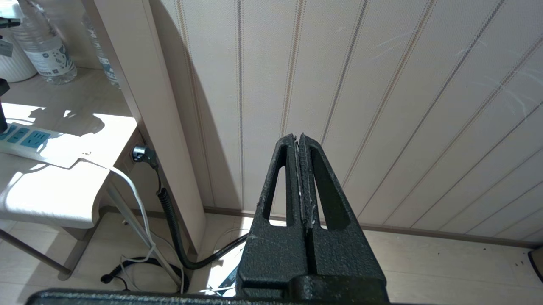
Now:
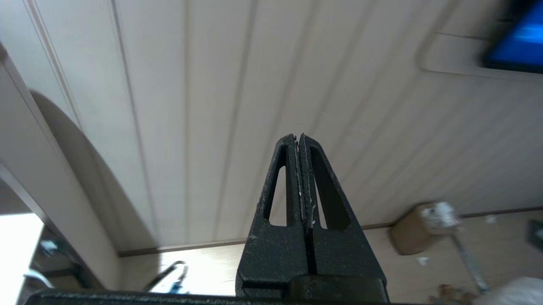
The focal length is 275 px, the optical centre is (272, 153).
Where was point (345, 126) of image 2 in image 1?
[520, 58]
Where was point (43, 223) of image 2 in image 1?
[134, 130]
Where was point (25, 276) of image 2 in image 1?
[110, 171]
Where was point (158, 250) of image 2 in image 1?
[242, 213]
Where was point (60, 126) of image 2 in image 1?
[164, 35]
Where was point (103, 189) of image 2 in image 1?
[197, 126]
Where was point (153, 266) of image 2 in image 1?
[235, 228]
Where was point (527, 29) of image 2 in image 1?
out of view
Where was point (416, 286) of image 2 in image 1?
out of view
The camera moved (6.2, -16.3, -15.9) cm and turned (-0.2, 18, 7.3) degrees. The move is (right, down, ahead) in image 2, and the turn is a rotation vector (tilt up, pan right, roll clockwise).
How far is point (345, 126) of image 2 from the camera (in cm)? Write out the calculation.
Match in image 1: (520, 58)
Lens distortion: small
With the camera's turn undone = (520, 58) rotated by (0.2, -18, -7.3) degrees = (384, 54)
Shift in y = 54 − 126 = -72 px
Pixels from centre = 54 − 153 = -99 px
Depth = (focal length × move down − pixels from centre × move ahead) / shift = (275 × (-16.3) − (-99) × (-15.9)) / (-72) = (-4482.5 − 1574.1) / (-72) = -6056.6 / (-72) = 84.1 cm
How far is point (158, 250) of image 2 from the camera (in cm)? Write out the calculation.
Match in image 1: (242, 213)
Lens distortion: small
With the camera's turn undone = (242, 213) rotated by (0.2, -18, -7.3) degrees = (158, 226)
Shift in y = 226 − 250 = -24 px
Pixels from centre = 226 − 153 = 73 px
Depth = (focal length × move down − pixels from centre × move ahead) / shift = (275 × (-16.3) − 73 × (-15.9)) / (-24) = (-4482.5 − (-1160.7)) / (-24) = -3321.8 / (-24) = 138.4 cm
